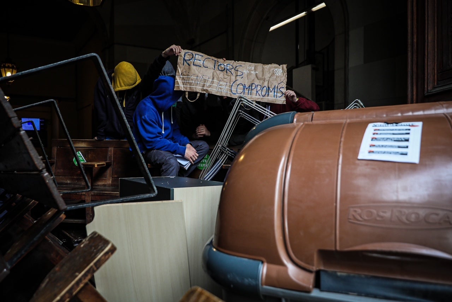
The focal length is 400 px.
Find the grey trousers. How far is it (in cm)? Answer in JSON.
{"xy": [172, 162], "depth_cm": 397.2}
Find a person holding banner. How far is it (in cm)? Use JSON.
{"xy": [164, 130], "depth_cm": 417.6}
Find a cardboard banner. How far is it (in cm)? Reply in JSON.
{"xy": [230, 77], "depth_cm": 405.5}
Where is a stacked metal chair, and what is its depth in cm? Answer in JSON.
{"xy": [226, 134], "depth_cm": 368.0}
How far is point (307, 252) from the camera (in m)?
1.82
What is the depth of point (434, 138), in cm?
182.1
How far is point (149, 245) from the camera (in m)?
2.26
